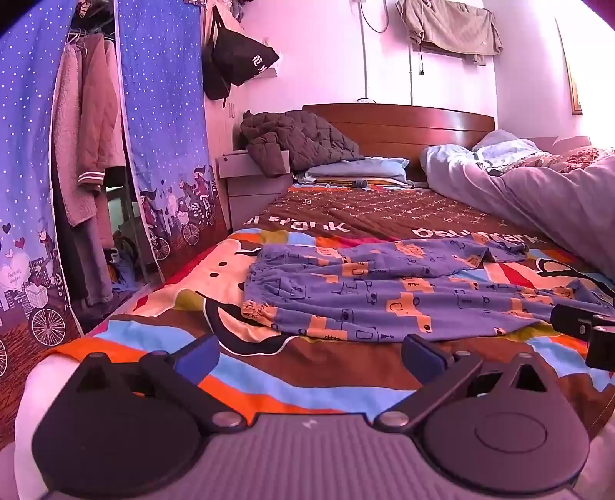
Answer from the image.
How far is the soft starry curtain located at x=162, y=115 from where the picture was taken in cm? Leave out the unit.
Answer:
89.1
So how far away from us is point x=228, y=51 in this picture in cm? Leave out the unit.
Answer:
112.5
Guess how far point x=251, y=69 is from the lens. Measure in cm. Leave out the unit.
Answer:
126.2
